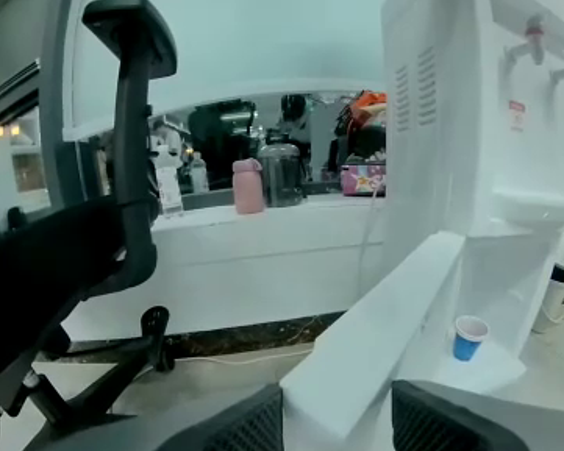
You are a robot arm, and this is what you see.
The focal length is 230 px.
Q1. Judge whether the spot at (199,376) lies more than 87 cm away from the camera. Return a boolean.
A1. false

Q2. Tell me if the small cup at (469,336) is nearer to the camera than 20 cm. Return a boolean.
A2. false

Q3. I want to know how far the spot at (308,300) is from the camera.
A3. The z-distance from the camera to the spot at (308,300) is 59.0 cm.

